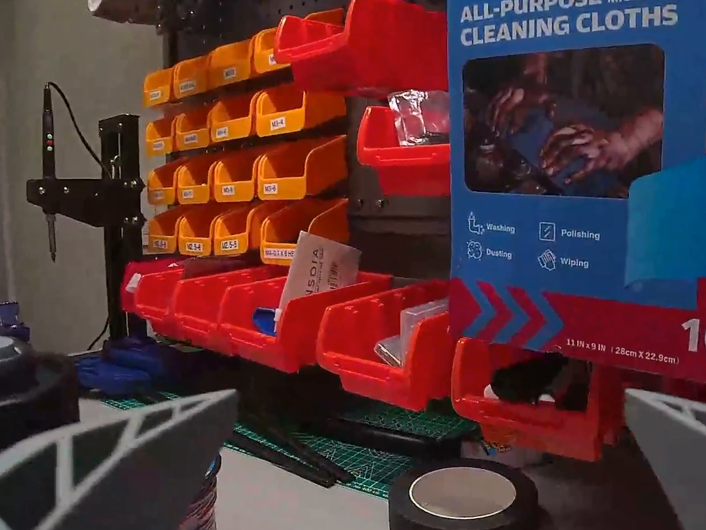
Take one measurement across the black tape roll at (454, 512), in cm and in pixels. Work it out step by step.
Real span ≈ 10.4 cm
Edge pixels: (389, 511), (537, 511)
Span in pixels = 537 - 389 = 148 px
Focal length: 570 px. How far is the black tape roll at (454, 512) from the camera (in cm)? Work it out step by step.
Depth = focal length × real span / span in pixels = 570 × 10.4 / 148 = 40.1 cm
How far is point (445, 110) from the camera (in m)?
0.476
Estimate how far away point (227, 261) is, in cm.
70.1
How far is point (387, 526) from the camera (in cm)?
41.9
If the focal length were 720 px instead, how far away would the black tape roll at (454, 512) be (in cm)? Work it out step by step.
Depth = focal length × real span / span in pixels = 720 × 10.4 / 148 = 50.6 cm
